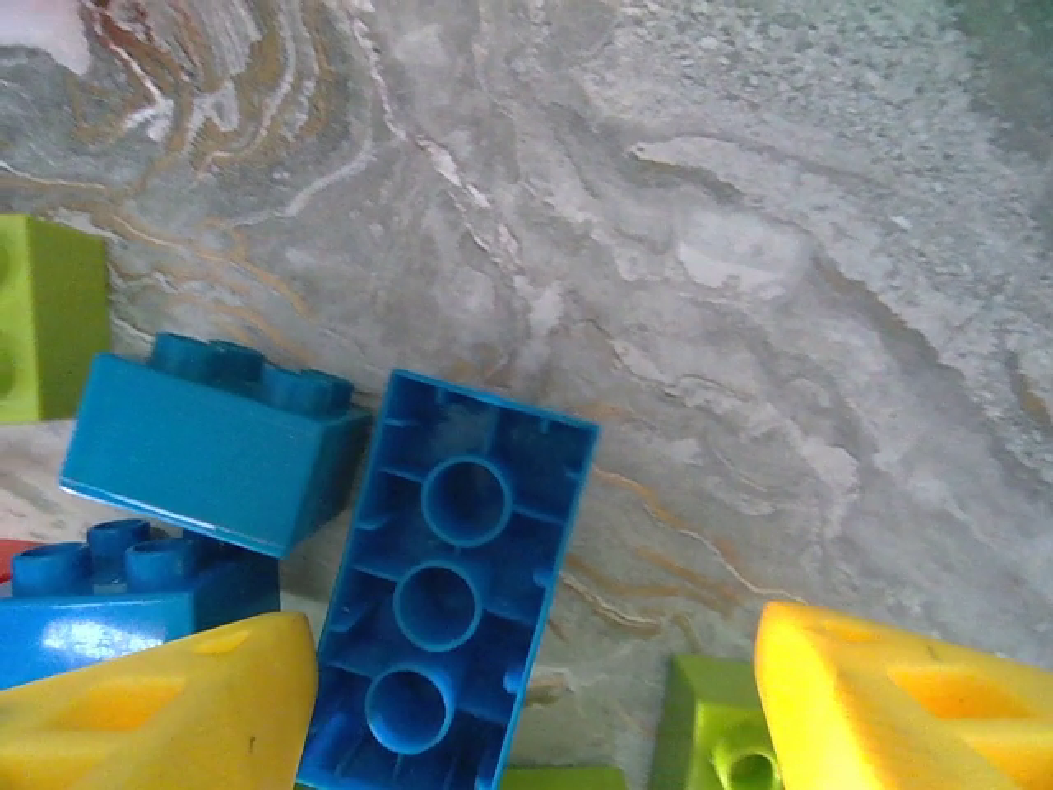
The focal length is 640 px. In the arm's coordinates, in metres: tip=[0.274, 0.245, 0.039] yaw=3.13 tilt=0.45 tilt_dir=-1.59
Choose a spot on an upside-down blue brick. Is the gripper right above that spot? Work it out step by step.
Upside-down blue brick: at (453, 593)
Where the gripper would land: (535, 627)
Offset right in the picture ≈ -0.014 m
Offset up in the picture ≈ 0.003 m
Picture right, in the arm's axes = (cos(yaw), sin(yaw)) = (cos(3.13), sin(3.13)) = (-1.000, 0.012)
Picture up, in the arm's axes = (-sin(yaw), cos(yaw)) = (-0.012, -1.000)
Move = offset right · picture right + offset up · picture up = -0.014 · (-1.000, 0.012) + 0.003 · (-0.012, -1.000) = (0.014, -0.003) m
Goal = tip + move = (0.274, 0.245) + (0.014, -0.003) = (0.288, 0.242) m
Length of the move = √(0.014² + (-0.003)²) = 0.014 m
Lined up (within 0.02 m)? 0.014 < 0.02, so yes
